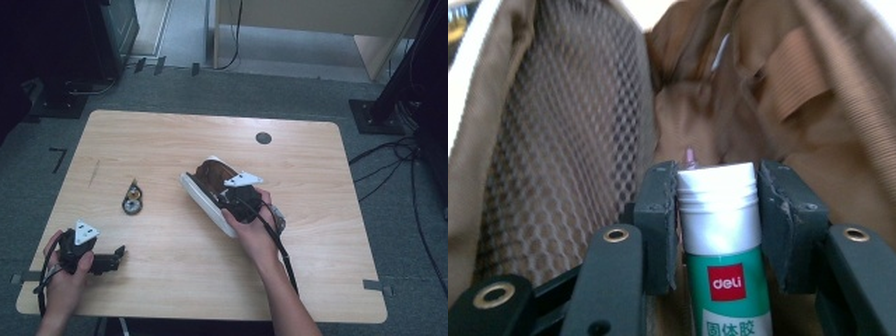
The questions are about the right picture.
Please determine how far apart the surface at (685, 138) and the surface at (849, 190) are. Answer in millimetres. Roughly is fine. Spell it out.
One hundred nine millimetres.
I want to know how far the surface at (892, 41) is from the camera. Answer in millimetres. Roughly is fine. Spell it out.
Sixty-eight millimetres.
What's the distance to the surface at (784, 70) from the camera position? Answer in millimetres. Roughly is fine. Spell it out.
Ninety-six millimetres.
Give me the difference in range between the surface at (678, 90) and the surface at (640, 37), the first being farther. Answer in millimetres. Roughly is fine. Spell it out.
Forty-six millimetres.
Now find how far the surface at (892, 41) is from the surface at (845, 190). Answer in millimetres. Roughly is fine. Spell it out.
Thirty-eight millimetres.
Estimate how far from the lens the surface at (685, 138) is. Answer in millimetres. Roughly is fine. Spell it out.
One hundred seventy-seven millimetres.
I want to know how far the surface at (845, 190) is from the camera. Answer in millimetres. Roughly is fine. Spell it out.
Seventy-nine millimetres.
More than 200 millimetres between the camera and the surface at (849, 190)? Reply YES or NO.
NO.
